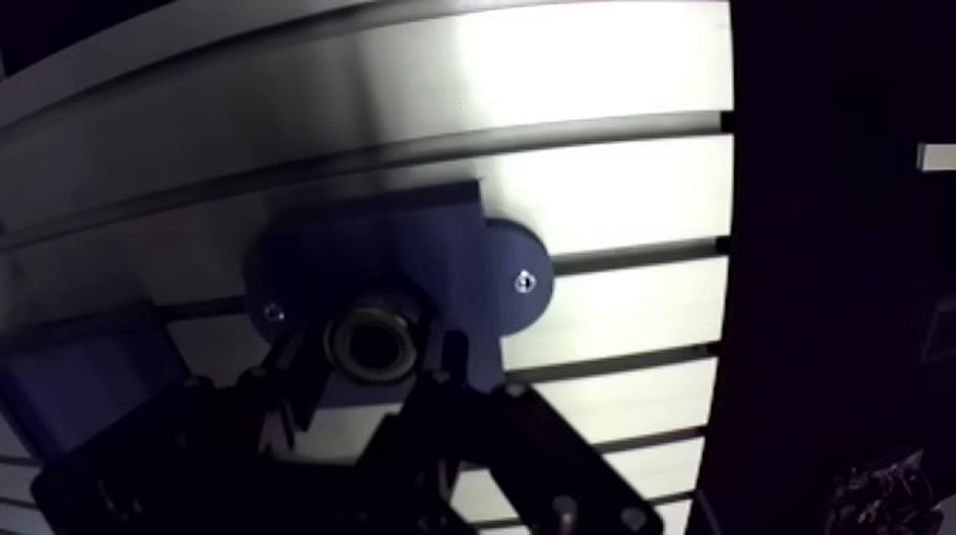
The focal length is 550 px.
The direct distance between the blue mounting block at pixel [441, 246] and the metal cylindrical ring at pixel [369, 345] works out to 40 mm.
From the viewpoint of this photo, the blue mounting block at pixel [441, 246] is 174 mm away.
